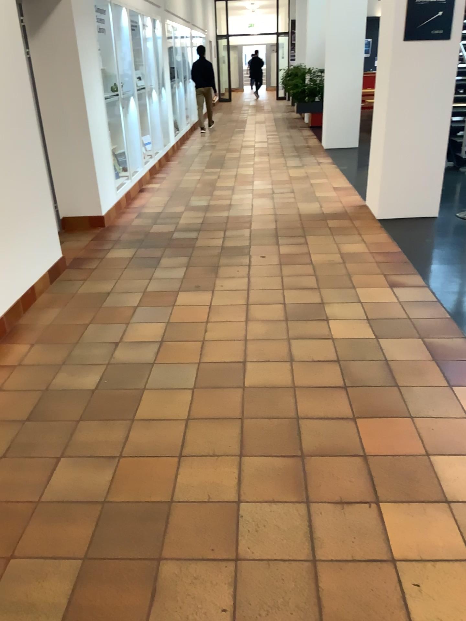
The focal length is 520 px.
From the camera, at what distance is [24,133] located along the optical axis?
3.46 meters

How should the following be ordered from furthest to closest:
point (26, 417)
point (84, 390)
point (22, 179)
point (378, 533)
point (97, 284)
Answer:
point (97, 284)
point (22, 179)
point (84, 390)
point (26, 417)
point (378, 533)

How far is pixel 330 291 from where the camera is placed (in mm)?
3641

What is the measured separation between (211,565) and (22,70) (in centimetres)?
321

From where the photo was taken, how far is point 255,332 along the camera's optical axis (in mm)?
3131

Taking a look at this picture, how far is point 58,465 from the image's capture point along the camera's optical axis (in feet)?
6.97

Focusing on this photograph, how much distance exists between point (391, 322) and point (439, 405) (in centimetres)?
85

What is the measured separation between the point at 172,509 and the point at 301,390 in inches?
36.6

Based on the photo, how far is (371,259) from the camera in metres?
4.19

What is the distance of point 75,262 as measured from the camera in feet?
14.4

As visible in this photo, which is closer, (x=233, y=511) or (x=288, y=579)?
(x=288, y=579)

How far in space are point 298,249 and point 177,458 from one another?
2670mm

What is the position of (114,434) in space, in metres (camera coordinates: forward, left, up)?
(2.30, 0.52, -0.58)

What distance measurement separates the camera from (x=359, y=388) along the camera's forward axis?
256 cm

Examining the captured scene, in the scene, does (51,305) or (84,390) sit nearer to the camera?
(84,390)

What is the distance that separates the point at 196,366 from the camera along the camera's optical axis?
9.22ft

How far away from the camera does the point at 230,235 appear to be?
4.83 m

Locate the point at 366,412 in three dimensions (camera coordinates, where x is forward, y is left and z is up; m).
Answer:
(2.38, -0.62, -0.50)

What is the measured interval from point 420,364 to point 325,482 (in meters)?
1.05

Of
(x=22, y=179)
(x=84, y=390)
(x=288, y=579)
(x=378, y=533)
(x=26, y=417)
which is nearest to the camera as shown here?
(x=288, y=579)

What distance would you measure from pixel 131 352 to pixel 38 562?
4.57 ft

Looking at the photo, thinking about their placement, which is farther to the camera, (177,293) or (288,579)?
(177,293)

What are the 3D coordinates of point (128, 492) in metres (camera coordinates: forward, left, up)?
(1.98, 0.39, -0.72)
